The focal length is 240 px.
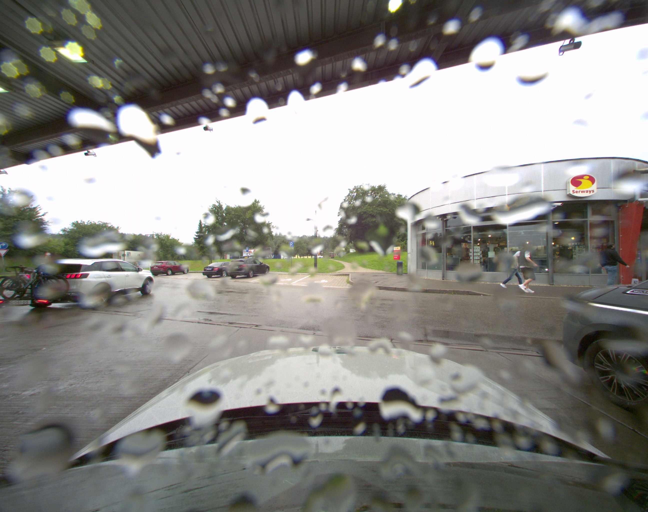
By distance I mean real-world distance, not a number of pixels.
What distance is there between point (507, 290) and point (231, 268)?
1820 centimetres

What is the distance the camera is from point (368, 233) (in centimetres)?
4604

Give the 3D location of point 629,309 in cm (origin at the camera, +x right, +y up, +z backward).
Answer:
(297, -53, -239)

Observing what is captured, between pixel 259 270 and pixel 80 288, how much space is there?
14.3 metres

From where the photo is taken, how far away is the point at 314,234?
76.7 ft

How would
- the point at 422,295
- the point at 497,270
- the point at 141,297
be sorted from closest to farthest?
the point at 422,295 < the point at 141,297 < the point at 497,270

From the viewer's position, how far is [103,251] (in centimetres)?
6005

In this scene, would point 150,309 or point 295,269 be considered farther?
point 295,269

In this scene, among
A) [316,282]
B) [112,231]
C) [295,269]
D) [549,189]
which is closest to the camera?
[549,189]

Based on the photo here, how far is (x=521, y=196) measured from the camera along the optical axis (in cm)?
1108

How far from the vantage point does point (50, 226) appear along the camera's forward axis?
44.3m

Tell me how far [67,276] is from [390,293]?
10.7 m

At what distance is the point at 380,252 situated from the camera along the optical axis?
133 ft

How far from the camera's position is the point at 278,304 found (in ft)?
26.4

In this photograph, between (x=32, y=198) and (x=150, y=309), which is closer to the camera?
(x=150, y=309)

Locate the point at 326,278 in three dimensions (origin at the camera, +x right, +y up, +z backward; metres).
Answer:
(-0.16, -1.69, -17.09)

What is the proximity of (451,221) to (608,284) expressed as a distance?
47.7 feet

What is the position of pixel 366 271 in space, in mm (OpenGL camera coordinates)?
(3272, -1407, -20996)

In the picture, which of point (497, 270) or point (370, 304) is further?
point (497, 270)

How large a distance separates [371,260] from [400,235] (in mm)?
13857

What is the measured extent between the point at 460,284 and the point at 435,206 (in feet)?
16.2

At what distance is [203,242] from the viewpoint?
47.1 m

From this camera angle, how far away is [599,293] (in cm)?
265
